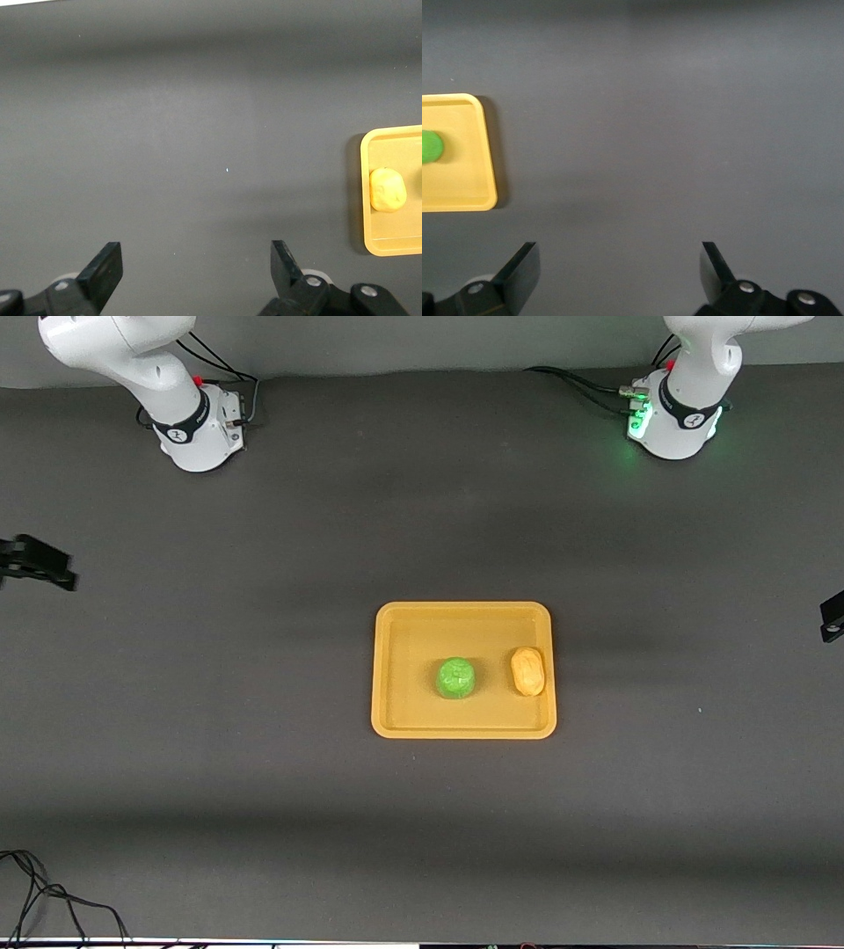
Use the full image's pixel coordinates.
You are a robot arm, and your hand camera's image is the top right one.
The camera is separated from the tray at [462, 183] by 64 cm.
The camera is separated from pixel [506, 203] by 65 cm.
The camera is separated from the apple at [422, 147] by 57 cm.
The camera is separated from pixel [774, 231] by 63 cm.
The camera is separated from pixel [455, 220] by 66 cm.
